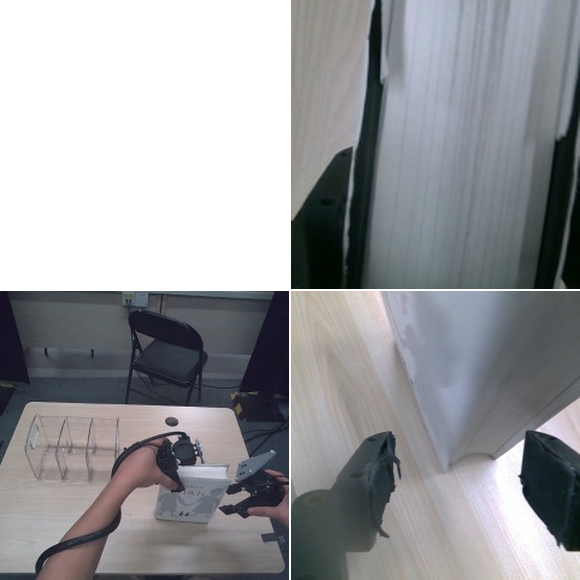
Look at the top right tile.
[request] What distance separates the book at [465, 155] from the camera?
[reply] Looks like 6.4 centimeters.
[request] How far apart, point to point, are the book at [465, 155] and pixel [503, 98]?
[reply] I'd say 1.2 centimeters.
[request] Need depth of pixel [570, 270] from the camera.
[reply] It's 8.2 centimeters away.
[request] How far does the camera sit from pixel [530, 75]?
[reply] About 6.3 centimeters from the camera.
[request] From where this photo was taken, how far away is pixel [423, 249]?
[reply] Roughly 6.7 centimeters.
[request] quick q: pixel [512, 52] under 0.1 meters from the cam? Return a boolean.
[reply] true
